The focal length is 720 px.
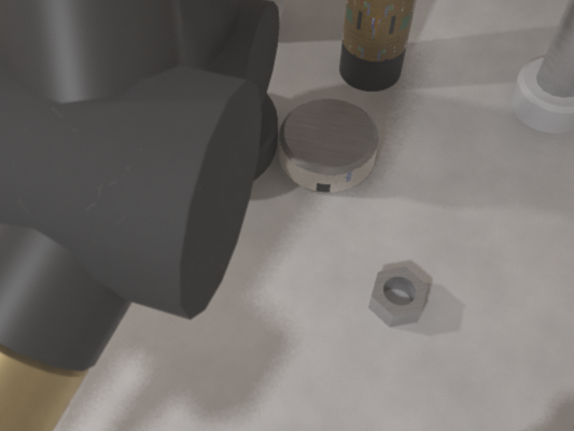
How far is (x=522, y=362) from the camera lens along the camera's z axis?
1.816 ft

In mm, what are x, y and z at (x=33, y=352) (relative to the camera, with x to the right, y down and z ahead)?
(-90, 49, 248)

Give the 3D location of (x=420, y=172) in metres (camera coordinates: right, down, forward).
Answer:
(0.116, -0.038, 0.649)

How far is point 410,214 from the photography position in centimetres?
62.4

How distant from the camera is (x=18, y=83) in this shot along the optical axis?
0.244 m

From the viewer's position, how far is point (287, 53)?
730mm

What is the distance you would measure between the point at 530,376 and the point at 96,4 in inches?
17.18

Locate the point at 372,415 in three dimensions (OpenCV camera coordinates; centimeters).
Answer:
(6.0, 14.3, 52.8)

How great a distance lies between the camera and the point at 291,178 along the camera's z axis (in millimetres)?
636

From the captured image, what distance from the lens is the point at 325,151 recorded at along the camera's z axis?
24.24 inches

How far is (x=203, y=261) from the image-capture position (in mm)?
264

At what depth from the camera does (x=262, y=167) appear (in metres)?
0.632

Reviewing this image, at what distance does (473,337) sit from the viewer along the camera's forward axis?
56.3 centimetres

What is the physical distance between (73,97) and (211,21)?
0.256 metres
